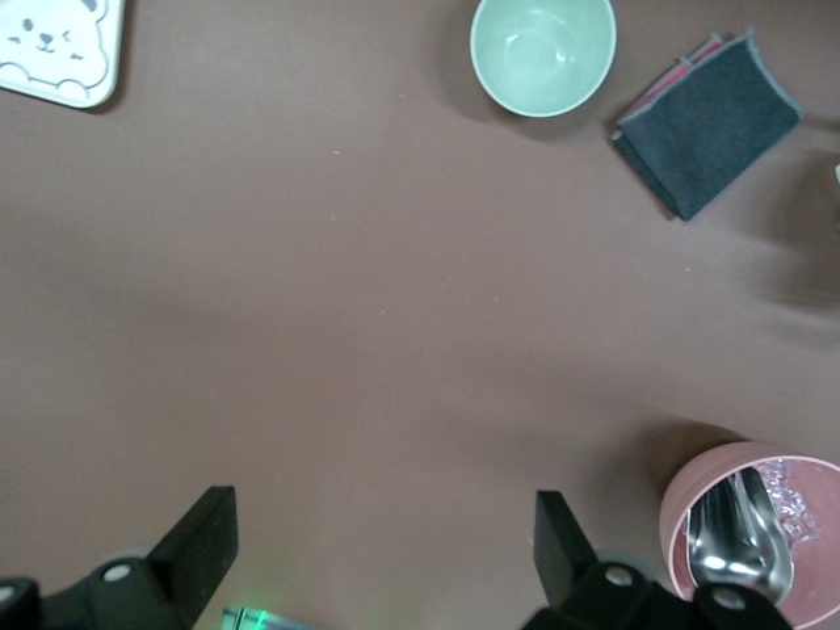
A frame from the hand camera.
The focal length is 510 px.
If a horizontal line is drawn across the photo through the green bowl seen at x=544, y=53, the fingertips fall below it.
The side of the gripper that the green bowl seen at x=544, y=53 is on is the right.
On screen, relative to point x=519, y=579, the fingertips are higher.
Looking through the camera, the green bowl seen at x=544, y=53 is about 459 millimetres away.
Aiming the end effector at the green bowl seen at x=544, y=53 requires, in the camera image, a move up.
